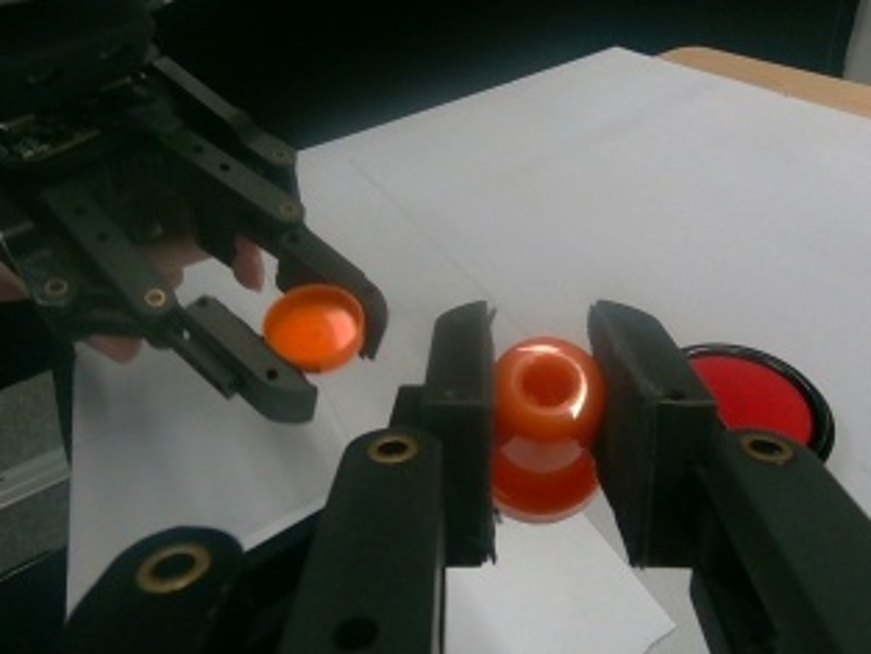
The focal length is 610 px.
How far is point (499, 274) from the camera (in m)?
0.321
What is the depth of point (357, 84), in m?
0.527
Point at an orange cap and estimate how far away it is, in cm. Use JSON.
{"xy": [315, 315], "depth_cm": 16.4}
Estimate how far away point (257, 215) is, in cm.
18.1
